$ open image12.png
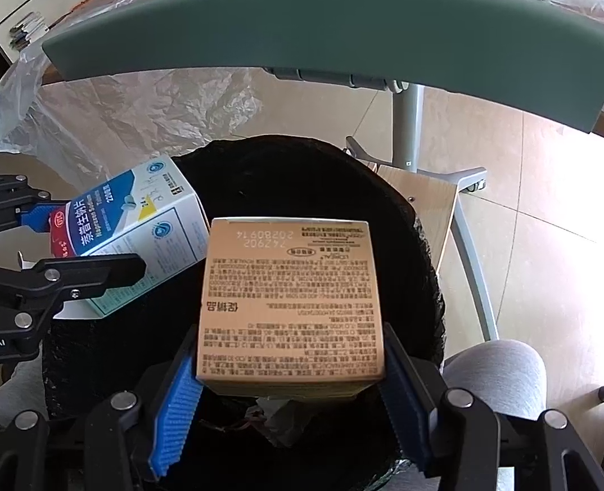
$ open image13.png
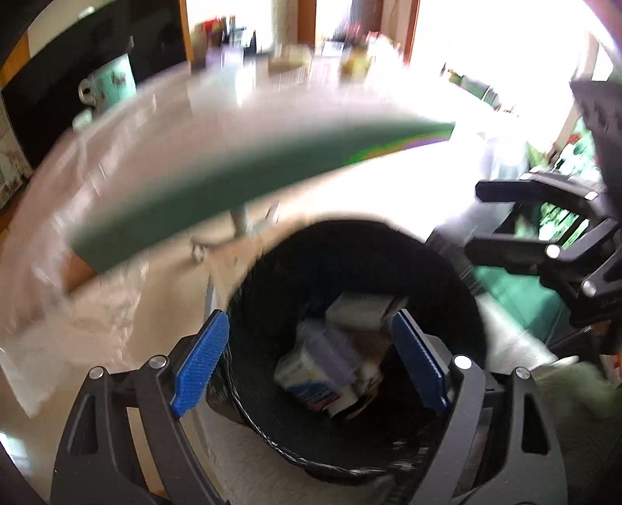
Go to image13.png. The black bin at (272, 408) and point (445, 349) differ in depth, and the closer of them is point (445, 349).
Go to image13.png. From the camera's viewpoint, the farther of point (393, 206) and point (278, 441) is point (393, 206).
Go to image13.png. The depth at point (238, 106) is 19 centimeters.
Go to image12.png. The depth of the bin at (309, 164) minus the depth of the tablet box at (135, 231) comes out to 6 centimeters.
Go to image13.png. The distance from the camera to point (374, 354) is 28 centimeters.
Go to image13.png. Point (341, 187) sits 127 centimeters from the camera.
